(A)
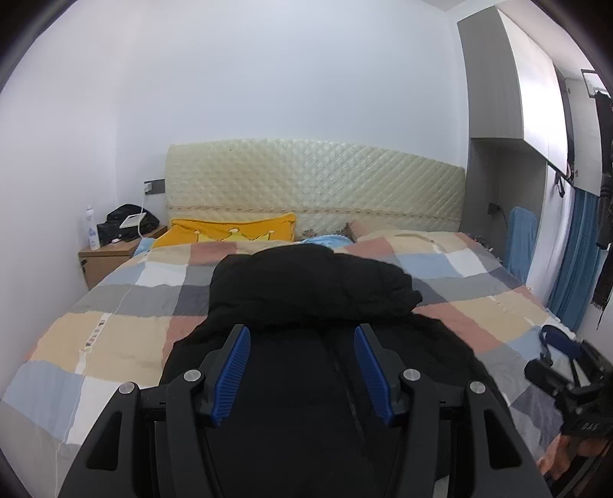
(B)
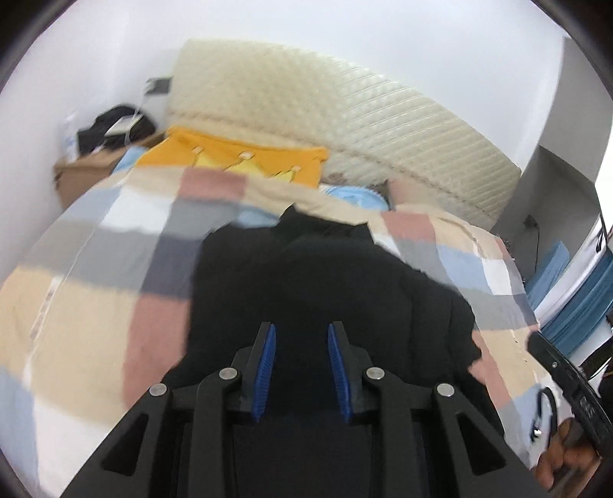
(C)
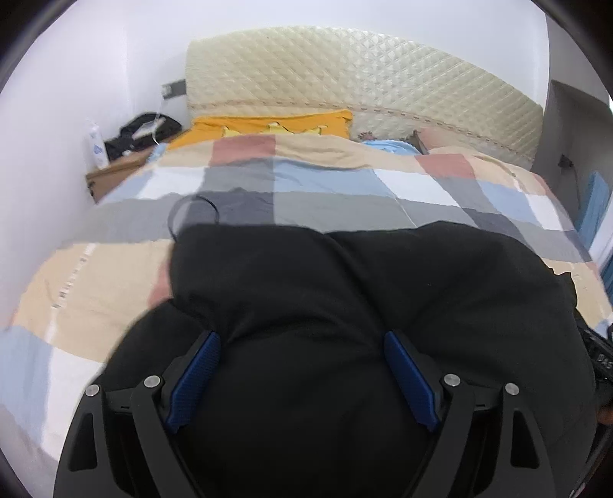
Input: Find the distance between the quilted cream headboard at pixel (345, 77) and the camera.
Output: 682 millimeters
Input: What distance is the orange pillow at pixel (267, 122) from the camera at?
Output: 709 millimeters
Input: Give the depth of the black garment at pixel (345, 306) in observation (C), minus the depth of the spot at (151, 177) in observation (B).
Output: -414 millimeters
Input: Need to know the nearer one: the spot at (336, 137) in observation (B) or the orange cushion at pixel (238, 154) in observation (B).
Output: the orange cushion at pixel (238, 154) in observation (B)
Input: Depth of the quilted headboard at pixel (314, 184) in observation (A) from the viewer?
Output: 1146 millimeters
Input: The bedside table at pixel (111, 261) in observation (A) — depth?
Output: 860 millimeters
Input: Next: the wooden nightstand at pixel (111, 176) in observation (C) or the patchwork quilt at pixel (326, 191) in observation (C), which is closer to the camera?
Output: the patchwork quilt
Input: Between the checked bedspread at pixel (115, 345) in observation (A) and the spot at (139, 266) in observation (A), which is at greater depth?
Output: the spot at (139, 266) in observation (A)
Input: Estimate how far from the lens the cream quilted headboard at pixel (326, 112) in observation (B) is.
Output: 750 millimeters
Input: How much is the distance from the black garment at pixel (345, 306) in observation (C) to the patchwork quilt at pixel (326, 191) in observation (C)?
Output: 406 millimeters
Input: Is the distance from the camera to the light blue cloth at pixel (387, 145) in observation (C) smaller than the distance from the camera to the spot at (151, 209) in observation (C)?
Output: no
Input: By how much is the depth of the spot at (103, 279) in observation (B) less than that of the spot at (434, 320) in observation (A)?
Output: 141 millimeters
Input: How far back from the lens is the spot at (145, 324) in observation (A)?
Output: 466 millimeters
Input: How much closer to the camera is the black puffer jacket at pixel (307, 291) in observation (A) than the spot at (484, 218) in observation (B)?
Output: 547 millimeters
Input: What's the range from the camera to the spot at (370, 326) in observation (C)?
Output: 119 millimeters
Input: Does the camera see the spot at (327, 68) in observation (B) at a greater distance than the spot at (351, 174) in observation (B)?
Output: no
